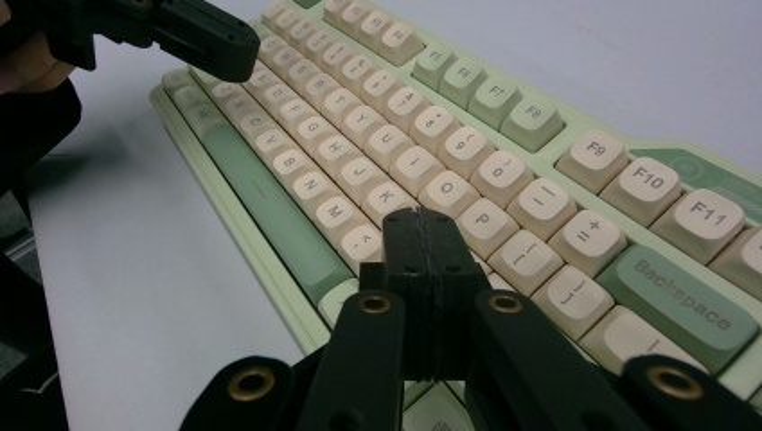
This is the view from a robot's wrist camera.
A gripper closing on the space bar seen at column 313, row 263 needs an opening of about 0.017m.
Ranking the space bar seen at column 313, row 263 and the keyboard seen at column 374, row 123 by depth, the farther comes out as the keyboard.
